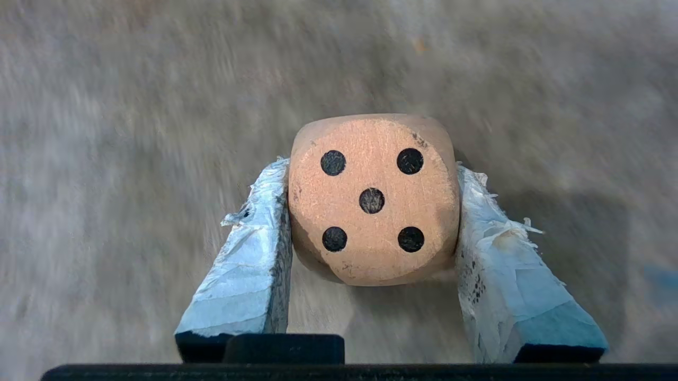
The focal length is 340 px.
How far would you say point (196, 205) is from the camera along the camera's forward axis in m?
0.185

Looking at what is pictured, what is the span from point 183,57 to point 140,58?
26 mm

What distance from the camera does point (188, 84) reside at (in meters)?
0.186

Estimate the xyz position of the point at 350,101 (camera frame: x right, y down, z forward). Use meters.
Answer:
(0.005, -0.049, 0.179)

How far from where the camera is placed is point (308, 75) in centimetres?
17.9

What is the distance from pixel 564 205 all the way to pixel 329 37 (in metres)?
0.145

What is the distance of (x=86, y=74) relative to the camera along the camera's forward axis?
0.629 ft

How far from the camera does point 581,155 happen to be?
0.162 meters

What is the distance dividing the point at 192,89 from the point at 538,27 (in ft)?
0.586

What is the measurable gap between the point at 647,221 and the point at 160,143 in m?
0.247

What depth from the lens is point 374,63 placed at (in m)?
0.177

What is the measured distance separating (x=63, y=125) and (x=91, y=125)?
0.053ft

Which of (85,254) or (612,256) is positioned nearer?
(612,256)

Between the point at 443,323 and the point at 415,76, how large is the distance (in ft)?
0.419

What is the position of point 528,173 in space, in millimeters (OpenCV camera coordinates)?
(91, -10, 166)

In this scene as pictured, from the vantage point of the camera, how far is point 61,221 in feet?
0.631

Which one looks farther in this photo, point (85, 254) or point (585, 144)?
point (85, 254)

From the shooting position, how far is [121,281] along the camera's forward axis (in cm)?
19.3

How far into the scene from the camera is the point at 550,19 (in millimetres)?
161

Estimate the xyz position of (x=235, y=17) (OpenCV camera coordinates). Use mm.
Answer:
(-56, -94, 180)
